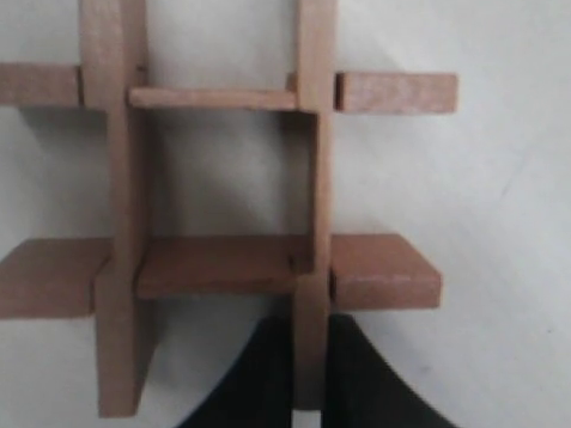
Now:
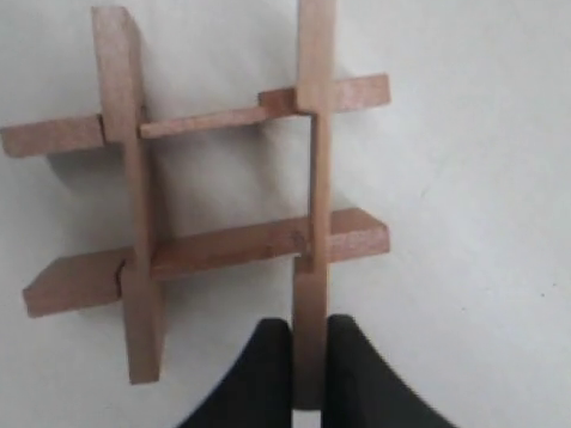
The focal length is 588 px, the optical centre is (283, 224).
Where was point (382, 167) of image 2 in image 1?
[444, 164]
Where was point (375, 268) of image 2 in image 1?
hidden
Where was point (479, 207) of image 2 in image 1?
[564, 210]
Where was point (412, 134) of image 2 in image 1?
[482, 122]
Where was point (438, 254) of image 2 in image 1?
[513, 267]
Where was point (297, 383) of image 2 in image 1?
on the gripper
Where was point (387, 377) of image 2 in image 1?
on the gripper
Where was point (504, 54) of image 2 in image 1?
out of view
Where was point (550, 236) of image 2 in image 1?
out of view
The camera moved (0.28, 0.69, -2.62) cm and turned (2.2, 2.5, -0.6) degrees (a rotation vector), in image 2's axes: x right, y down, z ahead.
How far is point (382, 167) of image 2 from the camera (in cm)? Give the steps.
Same point in image 1: (444, 164)
Lens distortion: small
Without the rotation = (444, 164) rotated by (-2.2, -2.5, 0.6) degrees = (417, 189)
Shift in x = 417 − 382 = 35 px
Pixels from centre = 417 − 283 = 134 px
Depth = (focal length × move right − pixels from centre × move ahead) ÷ shift = (588 × 0.28 − 134 × (-2.62)) ÷ 35 = (164.64 − (-351.08)) ÷ 35 = 515.72 ÷ 35 = 14.7 cm
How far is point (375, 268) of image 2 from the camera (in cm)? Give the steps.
Same point in image 1: hidden, so can't triangulate
Depth by eye ≈ 15.5 cm
